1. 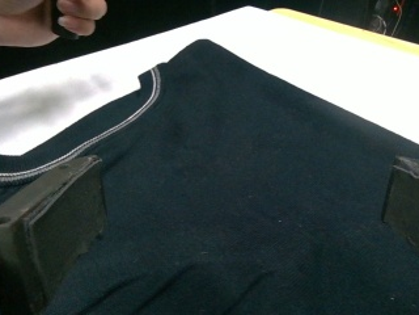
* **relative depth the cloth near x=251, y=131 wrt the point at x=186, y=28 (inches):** -8
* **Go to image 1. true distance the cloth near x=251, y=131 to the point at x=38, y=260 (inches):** 8
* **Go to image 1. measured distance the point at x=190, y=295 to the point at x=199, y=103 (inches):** 7
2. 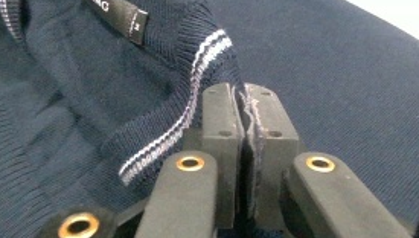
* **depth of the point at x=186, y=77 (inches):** 6
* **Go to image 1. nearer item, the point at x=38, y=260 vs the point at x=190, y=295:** point at x=38, y=260
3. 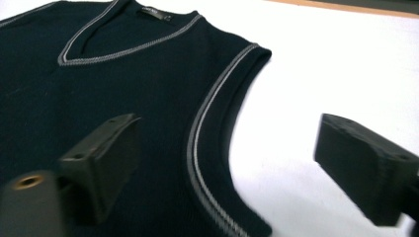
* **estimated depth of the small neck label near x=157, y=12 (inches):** 13
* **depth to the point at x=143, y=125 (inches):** 7
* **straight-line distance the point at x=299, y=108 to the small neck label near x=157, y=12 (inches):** 10
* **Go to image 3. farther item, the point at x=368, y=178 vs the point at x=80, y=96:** point at x=80, y=96
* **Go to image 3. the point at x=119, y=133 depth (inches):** 3
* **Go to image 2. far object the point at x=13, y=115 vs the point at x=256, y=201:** point at x=13, y=115
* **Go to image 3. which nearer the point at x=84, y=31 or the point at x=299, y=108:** point at x=299, y=108
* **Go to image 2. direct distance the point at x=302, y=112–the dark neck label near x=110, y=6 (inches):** 5
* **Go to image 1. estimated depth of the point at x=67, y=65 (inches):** 15
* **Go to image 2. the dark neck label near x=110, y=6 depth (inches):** 7
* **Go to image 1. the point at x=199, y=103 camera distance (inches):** 11
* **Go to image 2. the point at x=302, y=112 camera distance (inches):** 8
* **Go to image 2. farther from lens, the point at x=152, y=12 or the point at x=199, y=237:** point at x=152, y=12
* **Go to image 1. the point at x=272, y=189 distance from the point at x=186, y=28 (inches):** 14
